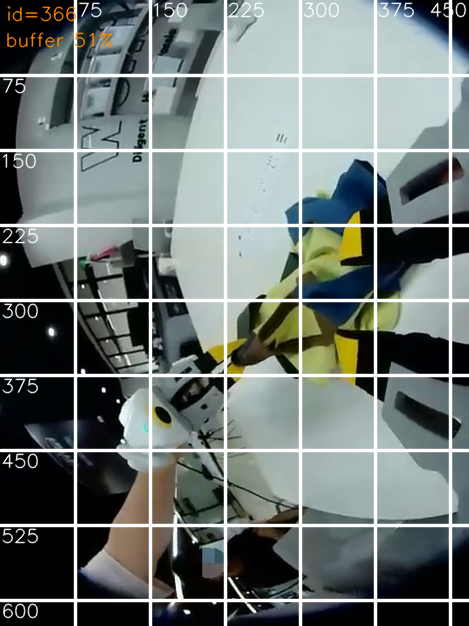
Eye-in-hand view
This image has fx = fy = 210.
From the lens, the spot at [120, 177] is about one hundred seventy-five centimetres away.
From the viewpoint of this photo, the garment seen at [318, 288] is fourteen centimetres away.
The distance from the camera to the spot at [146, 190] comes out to two hundred four centimetres.
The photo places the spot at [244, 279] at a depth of forty centimetres.
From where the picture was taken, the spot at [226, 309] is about fifty centimetres away.
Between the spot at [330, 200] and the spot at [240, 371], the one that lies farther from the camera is the spot at [240, 371].
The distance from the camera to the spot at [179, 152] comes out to one hundred eighty-five centimetres.
